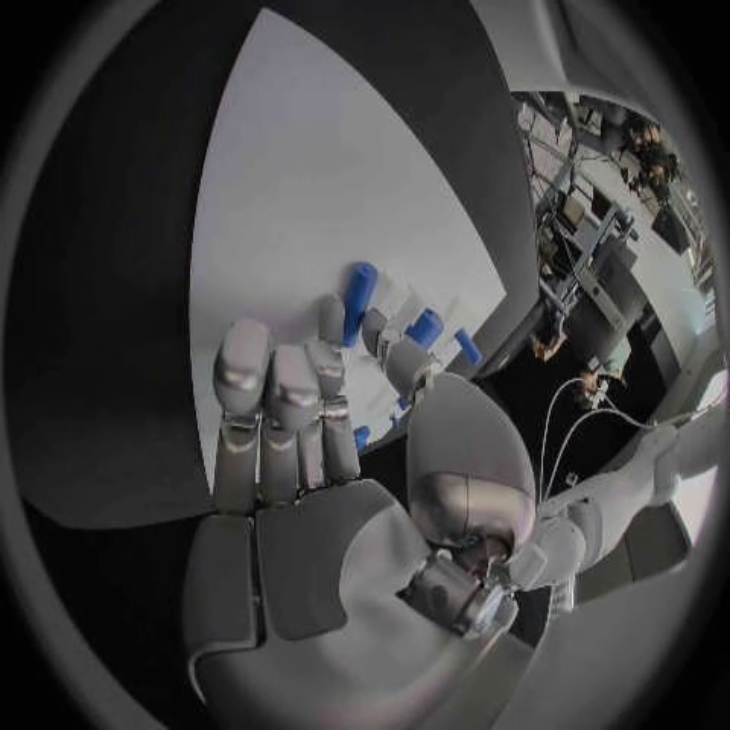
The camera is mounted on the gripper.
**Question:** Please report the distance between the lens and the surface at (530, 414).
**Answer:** 187.8 centimeters

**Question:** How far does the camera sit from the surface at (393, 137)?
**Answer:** 7.3 centimeters

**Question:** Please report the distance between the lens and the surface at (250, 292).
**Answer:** 9.7 centimeters

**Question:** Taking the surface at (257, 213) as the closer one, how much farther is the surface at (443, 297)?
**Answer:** 11.2 centimeters

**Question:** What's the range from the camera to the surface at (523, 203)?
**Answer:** 14.3 centimeters

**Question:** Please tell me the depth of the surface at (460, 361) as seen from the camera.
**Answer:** 41.0 centimeters

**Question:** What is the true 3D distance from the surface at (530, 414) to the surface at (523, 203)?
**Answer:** 260.1 centimeters

